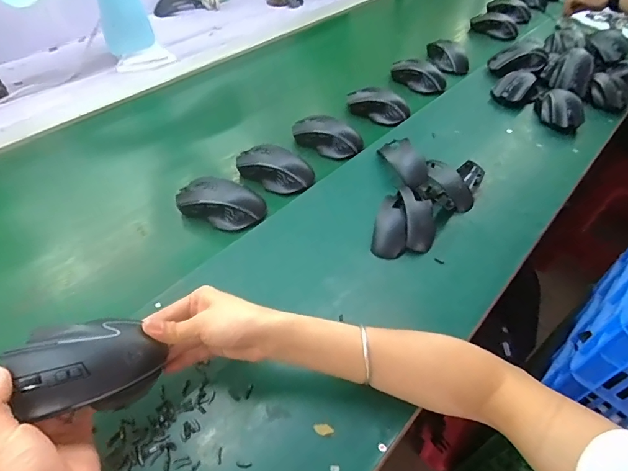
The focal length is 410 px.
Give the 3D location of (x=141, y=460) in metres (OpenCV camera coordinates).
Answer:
(-0.151, 0.200, 0.366)

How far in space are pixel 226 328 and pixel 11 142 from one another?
56.6 cm

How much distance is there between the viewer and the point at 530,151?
0.714 meters

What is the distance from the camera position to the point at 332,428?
1.245 feet

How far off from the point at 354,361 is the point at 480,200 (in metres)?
0.365

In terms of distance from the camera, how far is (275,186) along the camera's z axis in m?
0.614

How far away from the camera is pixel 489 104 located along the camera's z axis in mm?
805

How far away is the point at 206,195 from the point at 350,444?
362 millimetres

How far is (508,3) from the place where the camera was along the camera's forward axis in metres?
1.160

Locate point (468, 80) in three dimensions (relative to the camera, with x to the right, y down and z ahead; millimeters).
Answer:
(331, -329, 868)

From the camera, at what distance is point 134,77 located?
0.843 meters

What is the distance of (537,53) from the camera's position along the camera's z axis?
872 mm

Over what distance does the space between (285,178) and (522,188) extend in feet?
1.237

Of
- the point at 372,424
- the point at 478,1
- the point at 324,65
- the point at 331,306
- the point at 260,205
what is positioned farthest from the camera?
the point at 478,1

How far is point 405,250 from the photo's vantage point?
525mm

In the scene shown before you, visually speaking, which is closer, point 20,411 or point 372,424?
point 20,411

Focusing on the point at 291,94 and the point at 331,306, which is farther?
the point at 291,94

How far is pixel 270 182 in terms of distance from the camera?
0.614m

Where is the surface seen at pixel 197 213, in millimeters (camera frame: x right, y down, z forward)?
(-154, -29, 568)

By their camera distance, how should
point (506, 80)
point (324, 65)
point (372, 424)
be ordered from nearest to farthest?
point (372, 424) → point (506, 80) → point (324, 65)

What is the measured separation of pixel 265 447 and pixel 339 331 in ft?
0.418

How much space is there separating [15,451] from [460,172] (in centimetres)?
59.2

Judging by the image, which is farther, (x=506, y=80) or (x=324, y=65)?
(x=324, y=65)
